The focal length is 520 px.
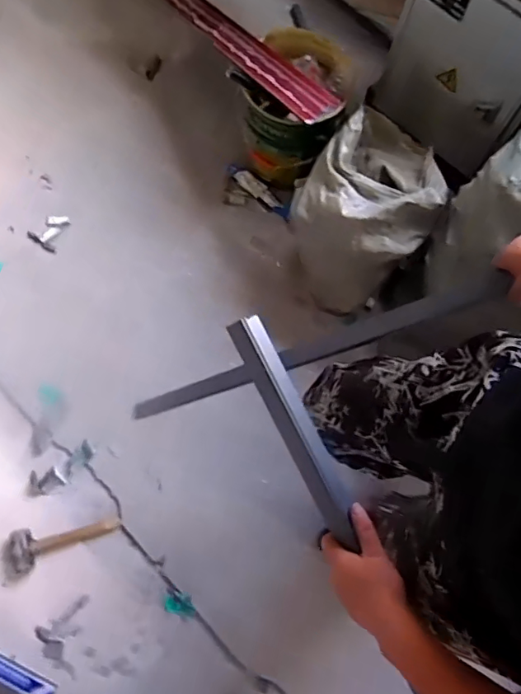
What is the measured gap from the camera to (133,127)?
68.76 inches

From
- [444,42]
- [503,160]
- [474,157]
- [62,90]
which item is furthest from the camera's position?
[62,90]

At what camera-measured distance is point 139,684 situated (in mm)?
1255

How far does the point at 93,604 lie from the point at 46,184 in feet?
4.121

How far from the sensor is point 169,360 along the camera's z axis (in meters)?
1.576

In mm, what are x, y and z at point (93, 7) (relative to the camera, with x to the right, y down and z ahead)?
(-584, -1190, 1815)

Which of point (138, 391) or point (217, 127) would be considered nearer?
point (138, 391)

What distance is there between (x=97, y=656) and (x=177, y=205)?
50.98 inches

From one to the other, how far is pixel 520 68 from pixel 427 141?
1.147 ft

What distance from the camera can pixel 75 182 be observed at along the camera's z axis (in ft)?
5.505

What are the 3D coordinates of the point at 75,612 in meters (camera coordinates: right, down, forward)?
(-0.462, 0.664, 1.295)

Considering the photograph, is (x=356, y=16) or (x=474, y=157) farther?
(x=356, y=16)

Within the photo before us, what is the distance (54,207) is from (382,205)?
1.043 metres

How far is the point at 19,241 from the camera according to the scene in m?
1.613

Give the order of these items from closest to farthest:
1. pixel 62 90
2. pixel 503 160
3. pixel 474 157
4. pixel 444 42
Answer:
pixel 503 160 < pixel 444 42 < pixel 474 157 < pixel 62 90

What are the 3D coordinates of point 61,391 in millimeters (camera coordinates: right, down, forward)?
(-565, 125, 1472)

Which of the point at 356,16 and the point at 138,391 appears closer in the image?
the point at 138,391

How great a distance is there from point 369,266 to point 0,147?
1.259 metres

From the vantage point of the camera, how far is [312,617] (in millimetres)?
1371

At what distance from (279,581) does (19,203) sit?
1.381 m

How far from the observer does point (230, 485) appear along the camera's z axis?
145.0cm

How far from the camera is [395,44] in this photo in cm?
144.9

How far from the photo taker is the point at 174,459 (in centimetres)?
144.7
